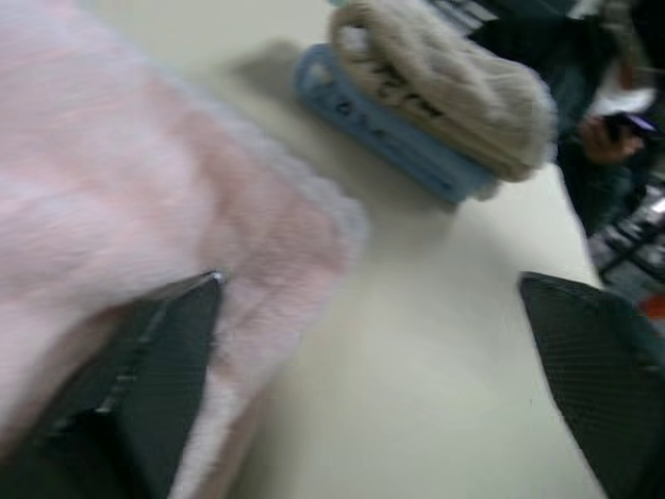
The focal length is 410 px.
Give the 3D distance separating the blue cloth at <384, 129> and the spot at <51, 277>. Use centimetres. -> Estimated: 23.2 centimeters.
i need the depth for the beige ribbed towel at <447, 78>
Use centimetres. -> About 23.4 centimeters from the camera.
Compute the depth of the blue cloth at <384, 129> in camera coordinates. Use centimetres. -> About 27.0 centimeters from the camera.
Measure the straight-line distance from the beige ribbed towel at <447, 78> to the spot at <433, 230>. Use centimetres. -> ~8.9 centimeters
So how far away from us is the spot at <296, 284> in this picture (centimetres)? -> 11.4 centimeters from the camera.
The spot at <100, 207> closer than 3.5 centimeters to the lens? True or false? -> false
